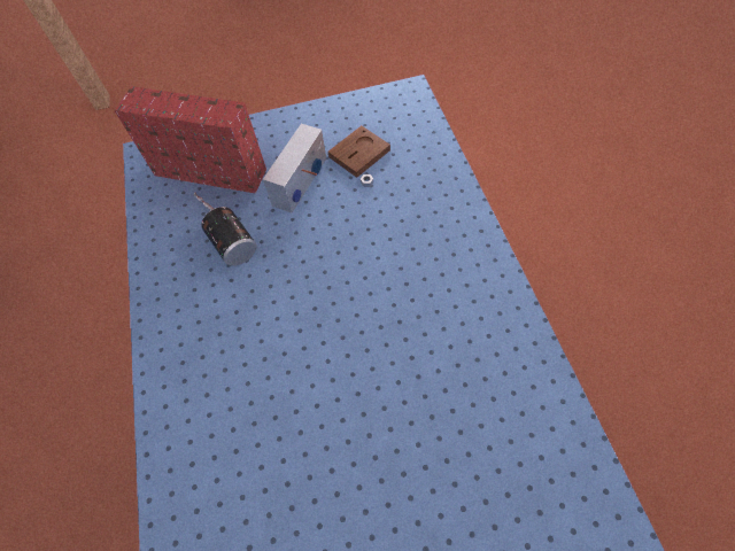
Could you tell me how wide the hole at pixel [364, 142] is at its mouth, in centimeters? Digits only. 4
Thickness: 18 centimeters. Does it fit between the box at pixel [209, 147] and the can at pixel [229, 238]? No
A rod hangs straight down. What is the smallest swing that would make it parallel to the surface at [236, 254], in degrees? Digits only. 1
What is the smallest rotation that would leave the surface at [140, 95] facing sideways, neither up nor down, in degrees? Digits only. 90
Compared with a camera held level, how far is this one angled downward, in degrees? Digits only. 60
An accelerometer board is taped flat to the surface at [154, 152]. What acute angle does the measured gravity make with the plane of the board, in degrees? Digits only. 0
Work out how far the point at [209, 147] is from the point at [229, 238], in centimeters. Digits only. 20
